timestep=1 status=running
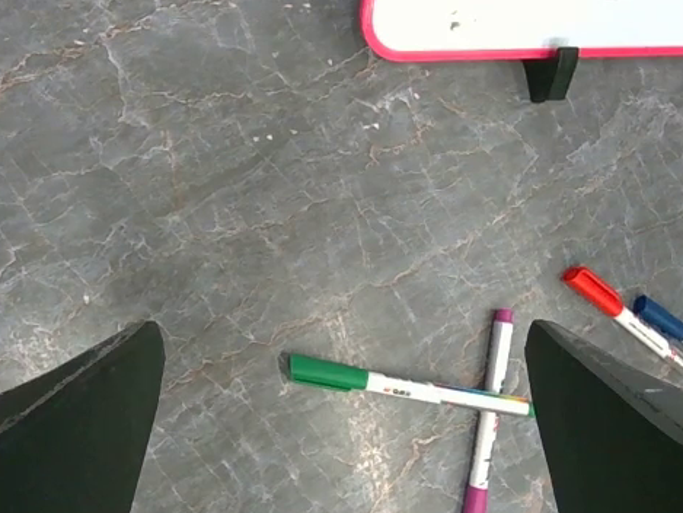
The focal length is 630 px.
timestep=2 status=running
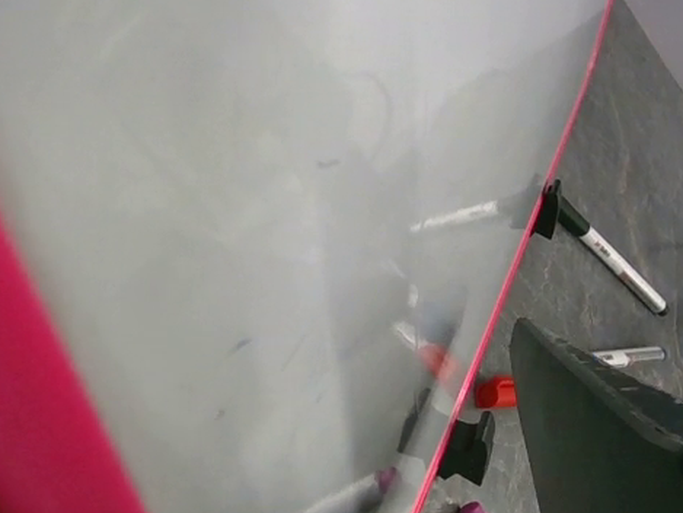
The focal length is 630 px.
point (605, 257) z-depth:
0.400 meters
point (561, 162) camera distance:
0.417 meters
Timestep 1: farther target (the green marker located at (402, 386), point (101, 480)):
The green marker located at (402, 386)
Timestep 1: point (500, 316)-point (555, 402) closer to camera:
Point (555, 402)
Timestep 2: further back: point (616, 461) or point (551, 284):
Point (551, 284)
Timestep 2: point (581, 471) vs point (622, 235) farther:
Point (622, 235)
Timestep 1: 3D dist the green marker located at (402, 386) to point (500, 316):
0.074 meters
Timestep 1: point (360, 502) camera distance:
0.335 meters
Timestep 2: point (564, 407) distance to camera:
0.110 meters
